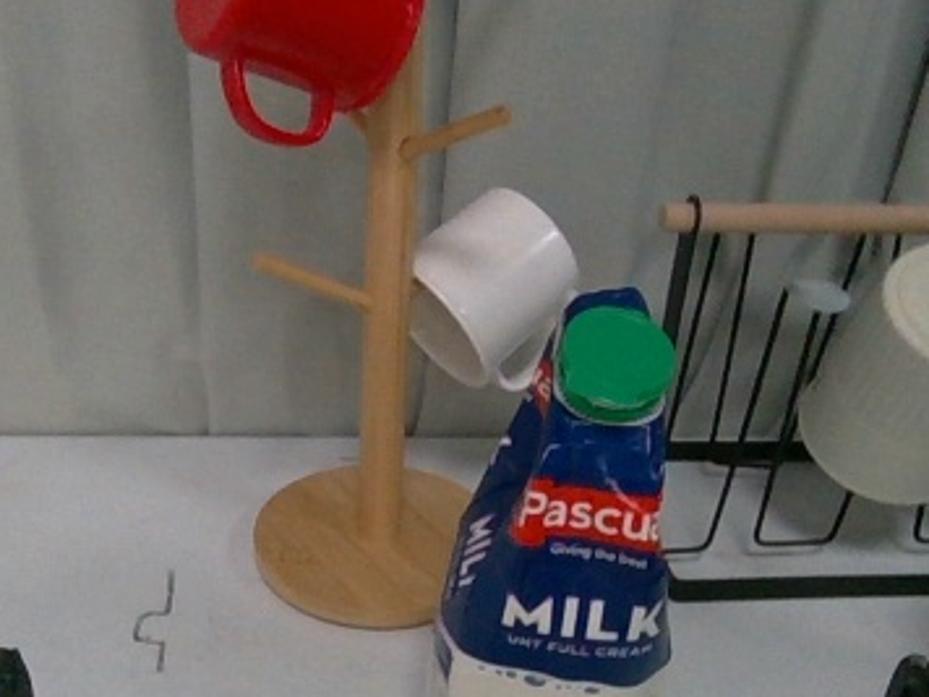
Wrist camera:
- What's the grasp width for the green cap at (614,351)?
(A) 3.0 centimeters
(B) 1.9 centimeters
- A
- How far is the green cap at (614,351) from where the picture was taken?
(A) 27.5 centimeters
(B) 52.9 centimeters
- A
